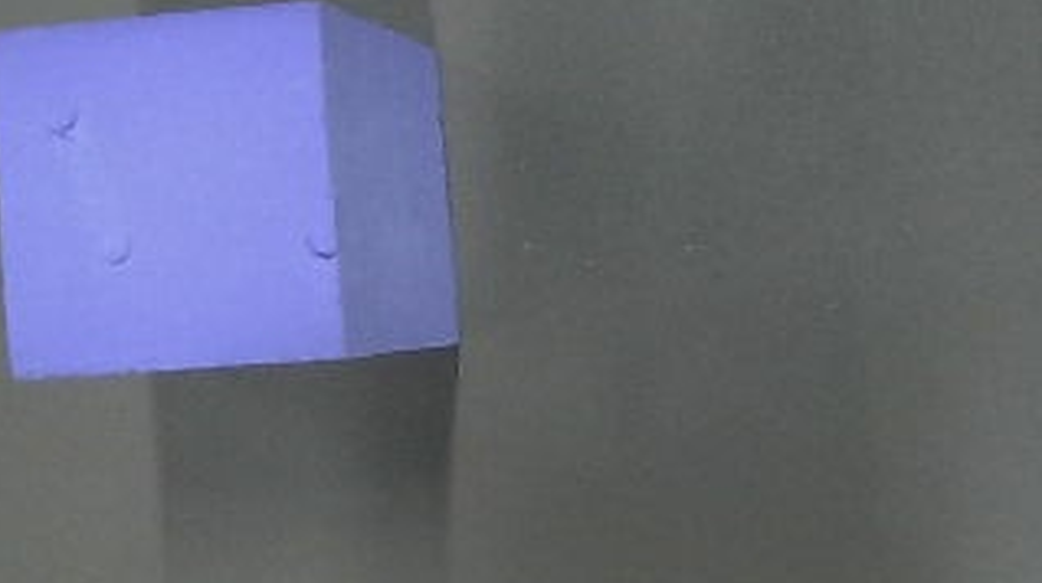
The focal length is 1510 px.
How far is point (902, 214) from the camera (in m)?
0.298
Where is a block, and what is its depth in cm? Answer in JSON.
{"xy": [224, 175], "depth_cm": 25.5}
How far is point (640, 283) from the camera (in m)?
0.307
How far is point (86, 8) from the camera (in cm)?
32.2
